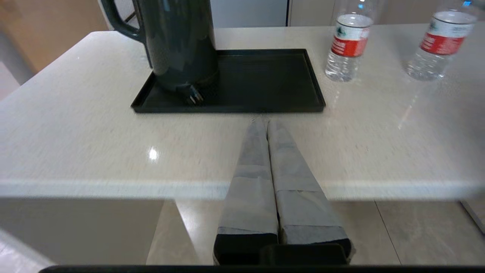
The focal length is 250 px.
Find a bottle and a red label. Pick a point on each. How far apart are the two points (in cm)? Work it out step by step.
Bottle: at (453, 19), depth ≈ 42.4 cm
Red label: at (346, 47), depth ≈ 46.1 cm
Offset across the image ≈ 17.8 cm
Depth offset = 46.1 - 42.4 = 3.7 cm
Total distance = sqrt(offset across the image^2 + depth offset^2) = sqrt(17.8^2 + 3.7^2) = 18.2 cm
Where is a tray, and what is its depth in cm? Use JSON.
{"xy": [266, 82], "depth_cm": 51.6}
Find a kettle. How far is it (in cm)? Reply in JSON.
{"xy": [174, 33], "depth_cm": 42.7}
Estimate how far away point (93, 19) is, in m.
2.425
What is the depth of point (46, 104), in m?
0.493
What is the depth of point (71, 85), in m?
0.548
